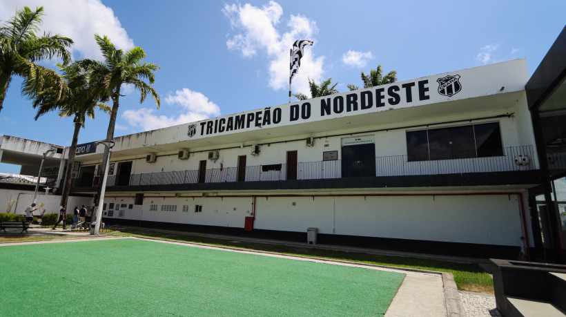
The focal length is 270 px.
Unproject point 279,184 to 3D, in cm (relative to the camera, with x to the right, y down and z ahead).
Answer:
(-17, 140, 1426)

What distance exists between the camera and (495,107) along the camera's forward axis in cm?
1126

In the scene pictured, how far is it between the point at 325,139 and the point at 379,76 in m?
11.7

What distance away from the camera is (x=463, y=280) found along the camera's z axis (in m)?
6.74

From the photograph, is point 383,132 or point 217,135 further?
point 217,135

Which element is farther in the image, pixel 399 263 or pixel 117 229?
pixel 117 229

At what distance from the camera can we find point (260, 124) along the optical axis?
15.3 metres

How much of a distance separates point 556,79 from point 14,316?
42.1 ft

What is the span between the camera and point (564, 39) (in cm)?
710

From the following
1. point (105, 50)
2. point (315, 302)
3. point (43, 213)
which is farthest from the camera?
point (43, 213)

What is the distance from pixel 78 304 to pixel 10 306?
863mm

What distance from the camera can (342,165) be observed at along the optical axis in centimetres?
1431

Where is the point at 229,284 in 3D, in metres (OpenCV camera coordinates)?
(-1.12, 2.64, 5.58)

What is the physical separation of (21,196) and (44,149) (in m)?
4.61

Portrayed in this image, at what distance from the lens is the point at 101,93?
637 inches

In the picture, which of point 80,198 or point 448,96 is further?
point 80,198

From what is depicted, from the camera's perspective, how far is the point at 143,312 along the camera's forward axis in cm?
392

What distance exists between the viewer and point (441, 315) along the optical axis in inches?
172

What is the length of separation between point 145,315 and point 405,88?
1207 centimetres

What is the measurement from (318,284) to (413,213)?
802cm

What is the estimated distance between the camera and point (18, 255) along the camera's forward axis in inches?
305

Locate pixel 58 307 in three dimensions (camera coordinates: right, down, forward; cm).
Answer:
(-331, 220, 394)

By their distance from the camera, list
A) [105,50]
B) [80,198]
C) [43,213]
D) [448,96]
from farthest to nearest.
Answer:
1. [80,198]
2. [43,213]
3. [105,50]
4. [448,96]
